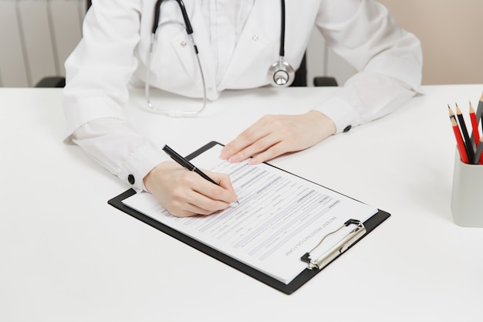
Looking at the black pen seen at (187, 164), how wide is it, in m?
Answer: ~0.010 m
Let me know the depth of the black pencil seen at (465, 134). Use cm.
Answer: ~131.2 cm
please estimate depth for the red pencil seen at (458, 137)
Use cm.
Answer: ~130.0 cm
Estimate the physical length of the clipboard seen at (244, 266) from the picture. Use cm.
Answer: ~33.0 cm
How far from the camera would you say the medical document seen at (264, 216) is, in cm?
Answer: ~134.3 cm
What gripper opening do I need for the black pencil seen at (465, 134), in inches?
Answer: ~0.3 in
